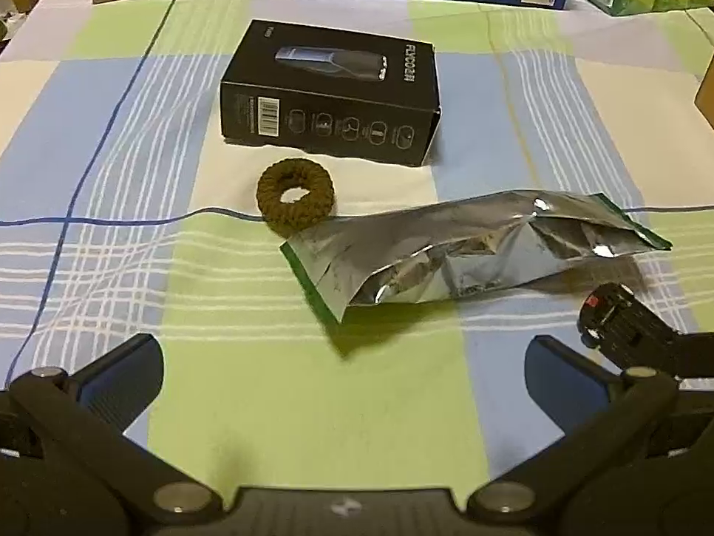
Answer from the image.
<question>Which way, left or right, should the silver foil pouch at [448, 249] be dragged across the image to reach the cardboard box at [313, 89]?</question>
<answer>Left.</answer>
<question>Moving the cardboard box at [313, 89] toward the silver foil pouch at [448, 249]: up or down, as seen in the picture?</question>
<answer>Down.</answer>
